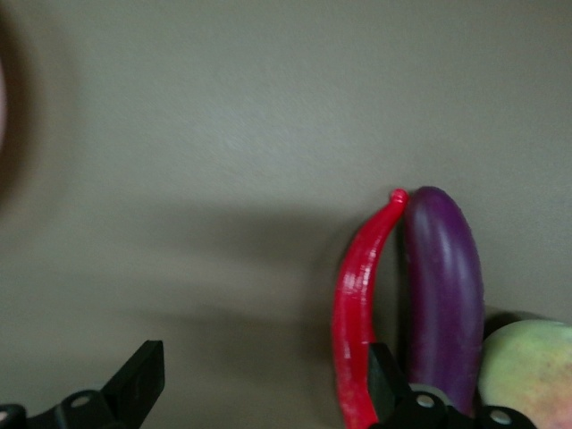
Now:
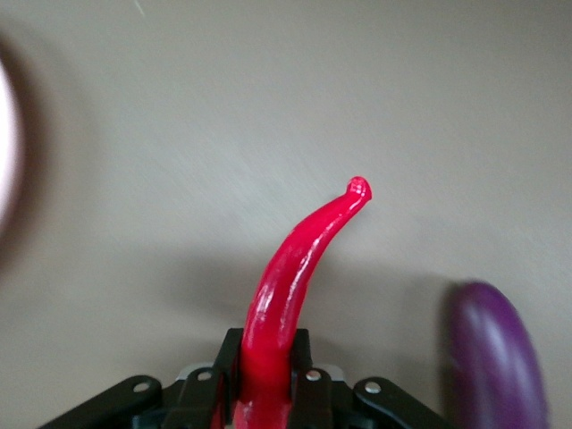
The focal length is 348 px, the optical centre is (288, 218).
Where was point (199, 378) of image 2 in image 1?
on the gripper
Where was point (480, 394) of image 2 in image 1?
[426, 279]
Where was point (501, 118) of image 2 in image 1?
[455, 37]
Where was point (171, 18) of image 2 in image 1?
out of view
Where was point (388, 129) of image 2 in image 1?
[349, 53]
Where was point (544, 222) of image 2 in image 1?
[491, 135]
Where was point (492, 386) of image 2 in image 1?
[436, 272]
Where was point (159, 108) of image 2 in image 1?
[134, 44]
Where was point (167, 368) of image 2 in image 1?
[165, 278]
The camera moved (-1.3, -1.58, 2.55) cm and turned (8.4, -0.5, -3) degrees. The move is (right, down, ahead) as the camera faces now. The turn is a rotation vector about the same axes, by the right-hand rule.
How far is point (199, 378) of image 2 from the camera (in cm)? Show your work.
Same point in image 1: it moves with the camera, so can't triangulate
Estimated depth ≈ 11.5 cm
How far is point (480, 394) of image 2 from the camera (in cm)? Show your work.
Same point in image 1: (426, 279)
Lens distortion: small
Without the rotation = (426, 279) rotated by (-8.4, 0.5, 3) degrees = (430, 341)
Parallax in y = 341 - 394 = -53 px
Pixels from centre = 341 - 218 = 123 px
Depth = (focal length × move down - pixels from centre × move ahead) / parallax = (348 × (-1.58) - 123 × 2.55) / (-53) = (-549.84 - 313.65) / (-53) = -863.49 / (-53) = 16.3 cm
